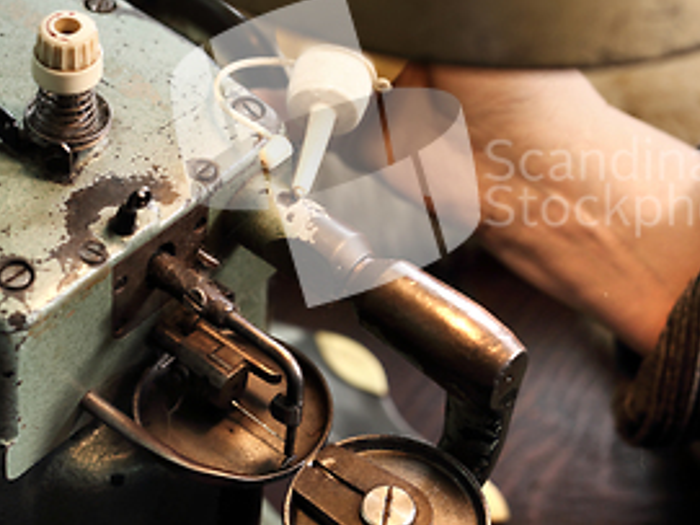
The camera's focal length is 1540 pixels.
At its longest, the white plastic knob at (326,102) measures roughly 42 mm.
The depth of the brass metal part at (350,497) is 409 mm.
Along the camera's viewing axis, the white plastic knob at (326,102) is 421 mm out.
